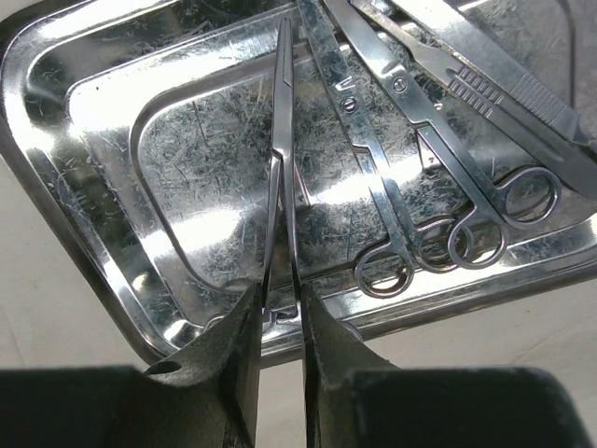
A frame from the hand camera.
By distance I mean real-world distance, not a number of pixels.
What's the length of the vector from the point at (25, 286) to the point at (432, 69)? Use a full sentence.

As the crow flies, the point at (25, 286) to the point at (432, 69) is 20 cm.

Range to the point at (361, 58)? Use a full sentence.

The z-distance from the camera to the point at (361, 58) is 13 cm.

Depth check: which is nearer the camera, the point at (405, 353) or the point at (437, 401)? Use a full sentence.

Comparing the point at (405, 353) with the point at (437, 401), the nearer to the camera is the point at (437, 401).

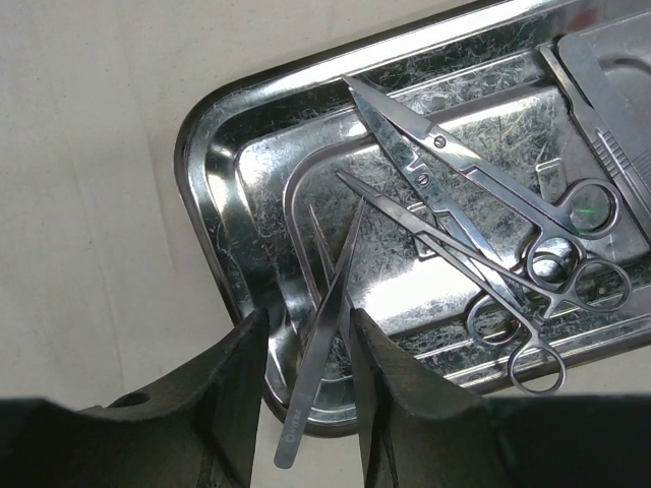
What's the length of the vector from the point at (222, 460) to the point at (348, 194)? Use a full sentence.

As the crow flies, the point at (222, 460) to the point at (348, 194) is 12 cm.

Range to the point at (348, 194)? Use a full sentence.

The z-distance from the camera to the point at (348, 194) is 17 cm.

